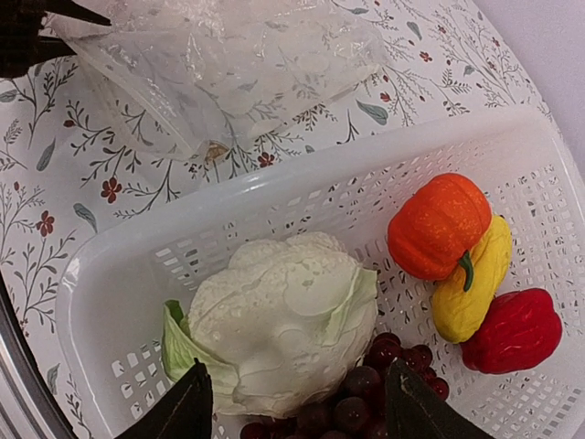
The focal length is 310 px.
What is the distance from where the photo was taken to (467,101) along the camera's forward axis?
1.010 feet

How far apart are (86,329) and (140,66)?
0.752ft

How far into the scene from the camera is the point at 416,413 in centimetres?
6.5

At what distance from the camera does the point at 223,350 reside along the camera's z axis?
123 mm

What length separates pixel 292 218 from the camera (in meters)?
0.146

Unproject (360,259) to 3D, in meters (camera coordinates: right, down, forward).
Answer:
(0.052, 0.033, 0.236)

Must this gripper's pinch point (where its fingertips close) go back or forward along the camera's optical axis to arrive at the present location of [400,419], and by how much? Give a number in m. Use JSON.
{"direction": "back", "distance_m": 0.018}

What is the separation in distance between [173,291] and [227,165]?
0.379 feet

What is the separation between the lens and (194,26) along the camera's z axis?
0.251 m

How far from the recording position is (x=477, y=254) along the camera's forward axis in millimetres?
212

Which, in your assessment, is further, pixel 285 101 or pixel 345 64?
pixel 345 64

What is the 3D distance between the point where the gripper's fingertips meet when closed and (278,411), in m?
0.077

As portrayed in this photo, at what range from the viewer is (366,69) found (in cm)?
28.1

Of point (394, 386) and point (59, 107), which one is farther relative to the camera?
point (59, 107)

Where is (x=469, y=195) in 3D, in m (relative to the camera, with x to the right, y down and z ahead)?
(0.111, -0.014, 0.175)

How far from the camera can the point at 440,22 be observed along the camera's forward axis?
0.335 m

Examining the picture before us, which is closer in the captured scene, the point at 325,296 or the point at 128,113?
the point at 325,296

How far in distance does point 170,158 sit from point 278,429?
0.658ft

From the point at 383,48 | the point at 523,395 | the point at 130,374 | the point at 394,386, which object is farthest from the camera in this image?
the point at 383,48

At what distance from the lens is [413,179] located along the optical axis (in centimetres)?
17.6

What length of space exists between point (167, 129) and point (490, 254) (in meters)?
0.271

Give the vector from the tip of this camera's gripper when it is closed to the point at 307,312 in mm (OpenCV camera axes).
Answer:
(4, -12, 34)

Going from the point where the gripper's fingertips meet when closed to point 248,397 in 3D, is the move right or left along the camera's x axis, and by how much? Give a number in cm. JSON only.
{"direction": "left", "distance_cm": 2.4}

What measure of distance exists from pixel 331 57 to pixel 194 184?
180mm

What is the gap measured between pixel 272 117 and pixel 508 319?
0.253 m

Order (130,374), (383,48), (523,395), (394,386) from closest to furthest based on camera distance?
(394,386), (130,374), (523,395), (383,48)

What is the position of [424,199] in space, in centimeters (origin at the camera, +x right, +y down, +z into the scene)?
(8.1, -1.1, 18.2)
